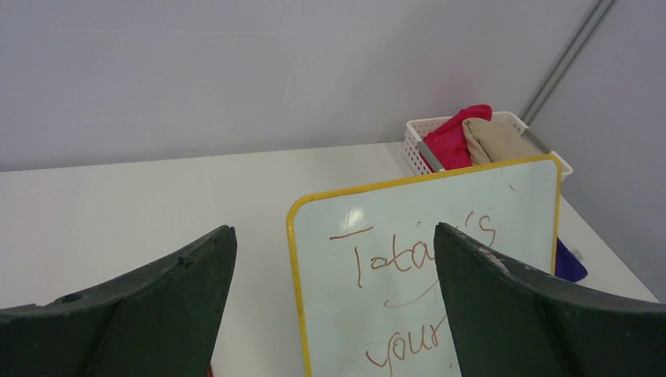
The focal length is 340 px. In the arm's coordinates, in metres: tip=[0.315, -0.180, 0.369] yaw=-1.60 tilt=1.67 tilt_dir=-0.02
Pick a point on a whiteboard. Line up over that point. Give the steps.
Whiteboard: pixel (375, 333)
Going straight down, the gripper lands: below the picture
Offset right in the picture ~ 0.079 m
Offset up in the picture ~ 0.052 m
Picture right, in the arm's axes = (cos(yaw), sin(yaw)) = (cos(-1.60), sin(-1.60)) = (-0.029, -1.000)
Picture up, in the arm's axes = (-sin(yaw), cos(yaw)) = (1.000, -0.029)
Move = offset right * picture right + offset up * picture up = 0.079 * (-0.029, -1.000) + 0.052 * (1.000, -0.029) = (0.050, -0.081) m
Goal = tip + move = (0.315, -0.180) + (0.050, -0.081) = (0.365, -0.261) m
Length of the move = sqrt(0.050**2 + (-0.081)**2) = 0.095 m
Lined up already (within 0.02 m)? 0.095 >= 0.02, so no
